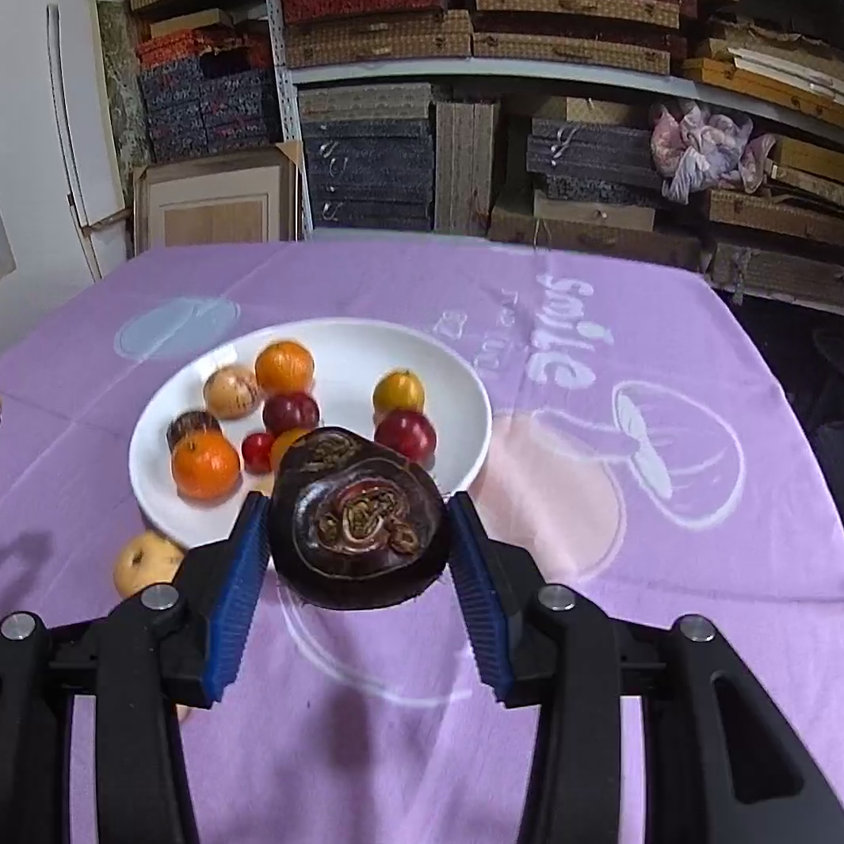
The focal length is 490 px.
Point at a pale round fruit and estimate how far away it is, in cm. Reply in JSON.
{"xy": [147, 561], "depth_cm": 24.1}
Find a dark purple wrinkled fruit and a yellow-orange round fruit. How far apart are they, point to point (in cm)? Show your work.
Dark purple wrinkled fruit: pixel (354, 514), depth ≈ 11.3 cm
Yellow-orange round fruit: pixel (284, 368), depth ≈ 38.1 cm
Offset across the image ≈ 7.1 cm
Depth offset = 38.1 - 11.3 = 26.8 cm
Total distance = sqrt(offset across the image^2 + depth offset^2) = sqrt(7.1^2 + 26.8^2) = 27.7 cm
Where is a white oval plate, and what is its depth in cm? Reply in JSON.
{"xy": [354, 353], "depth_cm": 42.6}
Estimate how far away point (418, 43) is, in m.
1.04
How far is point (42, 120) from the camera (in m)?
1.13
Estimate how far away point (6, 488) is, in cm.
34.1
